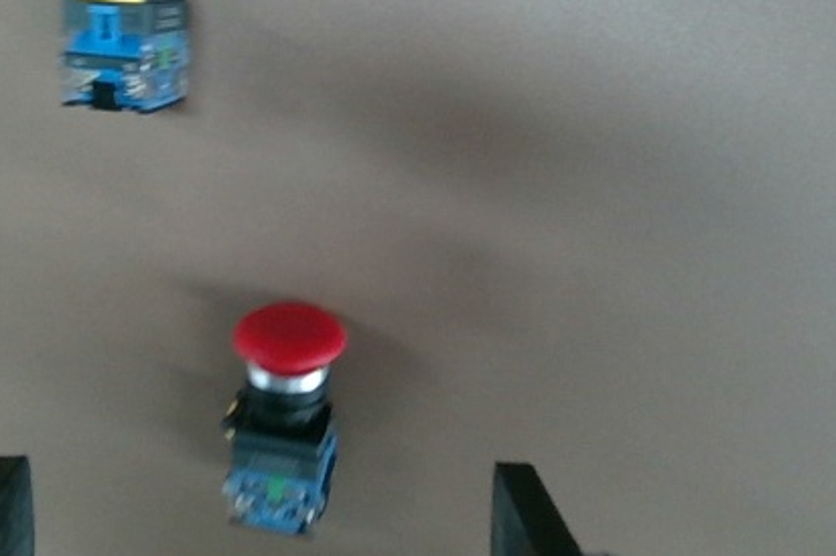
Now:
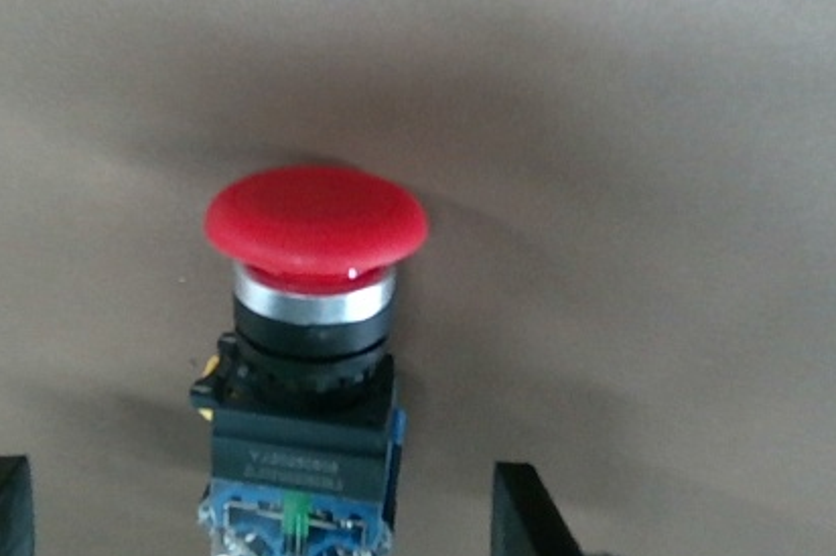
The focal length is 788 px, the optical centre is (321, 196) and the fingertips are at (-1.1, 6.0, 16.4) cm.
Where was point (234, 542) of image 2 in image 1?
[240, 504]
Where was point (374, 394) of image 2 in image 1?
[317, 427]
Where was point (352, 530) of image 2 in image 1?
[304, 498]
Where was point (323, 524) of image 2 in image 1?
[289, 495]
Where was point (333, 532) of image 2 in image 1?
[294, 499]
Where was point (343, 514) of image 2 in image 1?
[300, 490]
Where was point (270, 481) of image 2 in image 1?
[261, 471]
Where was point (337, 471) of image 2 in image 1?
[296, 467]
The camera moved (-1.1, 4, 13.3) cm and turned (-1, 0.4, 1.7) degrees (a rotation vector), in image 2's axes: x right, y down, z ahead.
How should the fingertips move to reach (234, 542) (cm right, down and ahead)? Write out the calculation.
In image 1: (240, 504)
Lens distortion: small
Without the rotation = (240, 504) rotated by (1, -0.4, -1.7) degrees = (244, 491)
Parallax in y = 491 − 542 = -51 px
Pixels from centre = 491 − 196 = 295 px
Depth = (focal length × move down − pixels from centre × move ahead) ÷ parallax = (788 × 4 − 295 × 13.3) ÷ (-51) = (3152 − 3923.5) ÷ (-51) = -771.5 ÷ (-51) = 15.1 cm
Right of the camera = (x − centre x) × depth ÷ focal length = (234 − 321) × 15.1 ÷ 788 = -1.7 cm
Down from the camera = (y − centre y) × depth ÷ focal length = (542 − 196) × 15.1 ÷ 788 = 6.6 cm
From the fingertips = (right, down, depth) − fingertips = (-1.7, 6.6, 15.1) − (-1.1, 6.0, 16.4) = (-0.6, 0.6, -1.3) cm
Between the fingers? yes
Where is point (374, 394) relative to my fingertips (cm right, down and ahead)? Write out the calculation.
In image 1: (317, 427)
Lens distortion: small
Without the rotation = (317, 427) rotated by (1, -0.4, -1.7) degrees = (318, 412)
Parallax in x = 318 − 374 = -56 px
Pixels from centre = 318 − 321 = -3 px
Depth = (focal length × move right − pixels from centre × move ahead) ÷ parallax = (788 × (-1.1) − (-3) × 13.3) ÷ (-56) = (-866.8 − (-39.9)) ÷ (-56) = -826.9 ÷ (-56) = 14.8 cm
Right of the camera = (x − centre x) × depth ÷ focal length = (374 − 321) × 14.8 ÷ 788 = 1.0 cm
Down from the camera = (y − centre y) × depth ÷ focal length = (394 − 196) × 14.8 ÷ 788 = 3.7 cm
From the fingertips = (right, down, depth) − fingertips = (1.0, 3.7, 14.8) − (-1.1, 6.0, 16.4) = (2.1, -2.3, -1.6) cm
Between the fingers? no
